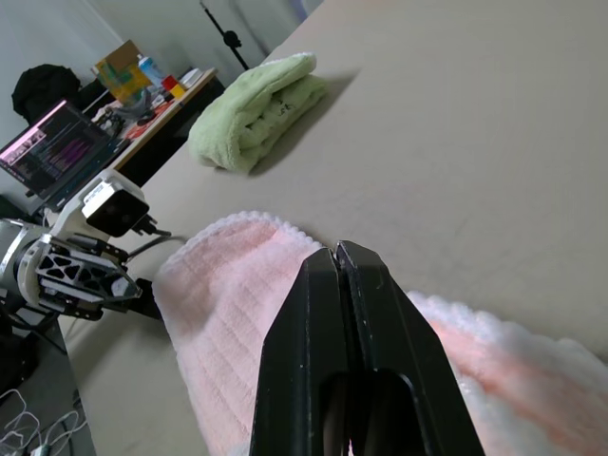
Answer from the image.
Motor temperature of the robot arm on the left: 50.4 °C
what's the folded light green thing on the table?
It's a folded fuzzy towel.
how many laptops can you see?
Just one.
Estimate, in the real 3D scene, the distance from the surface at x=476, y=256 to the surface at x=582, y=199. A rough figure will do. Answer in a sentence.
The vector from the surface at x=476, y=256 to the surface at x=582, y=199 has a length of 5 centimetres.
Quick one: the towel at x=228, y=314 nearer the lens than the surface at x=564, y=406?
No
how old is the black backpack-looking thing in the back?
Can't tell from the photo.
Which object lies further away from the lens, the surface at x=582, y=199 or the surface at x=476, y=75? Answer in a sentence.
When the surface at x=582, y=199 and the surface at x=476, y=75 are compared by camera distance, the farther is the surface at x=476, y=75.
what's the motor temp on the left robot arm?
50.4 °C
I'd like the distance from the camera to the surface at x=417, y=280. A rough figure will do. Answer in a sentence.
The estimated depth of the surface at x=417, y=280 from the camera is 19 centimetres.
